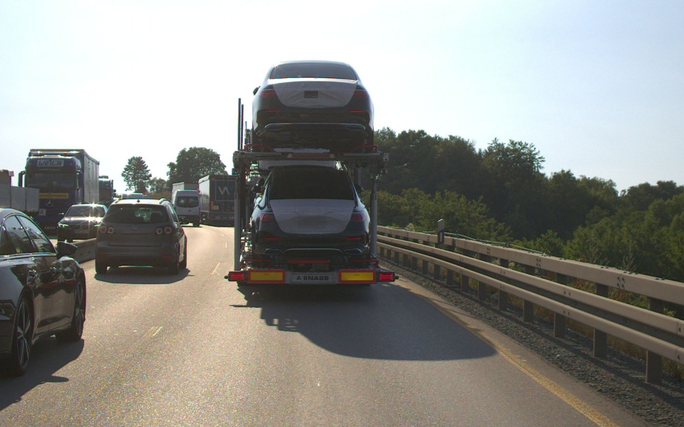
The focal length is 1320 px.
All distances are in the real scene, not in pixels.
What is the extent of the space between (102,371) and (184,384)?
127 cm

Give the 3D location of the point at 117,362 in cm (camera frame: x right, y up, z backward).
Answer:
(-211, -139, -1244)

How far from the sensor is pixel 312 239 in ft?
63.6

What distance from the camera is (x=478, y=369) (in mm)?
12084

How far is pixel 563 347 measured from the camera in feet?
45.9

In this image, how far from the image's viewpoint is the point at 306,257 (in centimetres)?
2128

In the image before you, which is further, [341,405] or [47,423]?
[341,405]

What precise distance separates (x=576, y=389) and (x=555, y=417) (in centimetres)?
150

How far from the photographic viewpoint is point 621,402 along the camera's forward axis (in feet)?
33.2

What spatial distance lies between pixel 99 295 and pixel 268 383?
33.0 feet

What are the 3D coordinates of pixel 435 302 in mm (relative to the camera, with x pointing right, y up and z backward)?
(1406, -1336, -19924)

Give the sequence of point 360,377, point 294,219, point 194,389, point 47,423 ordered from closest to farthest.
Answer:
1. point 47,423
2. point 194,389
3. point 360,377
4. point 294,219

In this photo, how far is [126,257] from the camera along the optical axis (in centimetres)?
2659

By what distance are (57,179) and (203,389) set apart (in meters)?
52.2

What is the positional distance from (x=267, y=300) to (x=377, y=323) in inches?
127

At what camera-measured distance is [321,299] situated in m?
20.4

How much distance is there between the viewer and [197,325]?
52.8 ft

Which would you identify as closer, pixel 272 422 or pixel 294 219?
pixel 272 422

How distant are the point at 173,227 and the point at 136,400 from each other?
665 inches

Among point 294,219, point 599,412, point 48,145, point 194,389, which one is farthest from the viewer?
point 48,145

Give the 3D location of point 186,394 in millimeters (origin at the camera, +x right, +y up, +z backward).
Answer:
(-1225, -1418, -10415)

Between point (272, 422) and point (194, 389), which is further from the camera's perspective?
point (194, 389)

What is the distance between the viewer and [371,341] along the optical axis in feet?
47.4
